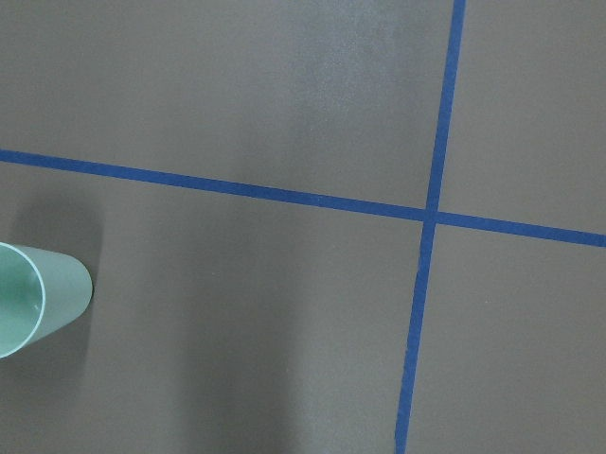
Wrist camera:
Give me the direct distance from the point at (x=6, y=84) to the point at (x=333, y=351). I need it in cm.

35.9

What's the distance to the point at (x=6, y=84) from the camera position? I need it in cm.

37.3

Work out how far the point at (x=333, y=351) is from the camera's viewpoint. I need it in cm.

35.7

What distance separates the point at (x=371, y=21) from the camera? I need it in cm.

36.7

